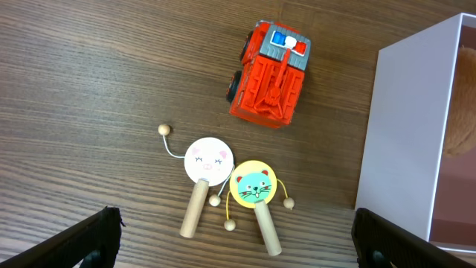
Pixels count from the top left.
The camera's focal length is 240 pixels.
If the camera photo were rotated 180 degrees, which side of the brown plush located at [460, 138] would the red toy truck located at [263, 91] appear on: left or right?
Right

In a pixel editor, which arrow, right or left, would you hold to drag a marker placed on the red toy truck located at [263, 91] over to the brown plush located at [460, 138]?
Right

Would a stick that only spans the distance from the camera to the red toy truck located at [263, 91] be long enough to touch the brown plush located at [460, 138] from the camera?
No

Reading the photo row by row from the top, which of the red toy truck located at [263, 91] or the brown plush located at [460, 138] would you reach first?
The red toy truck

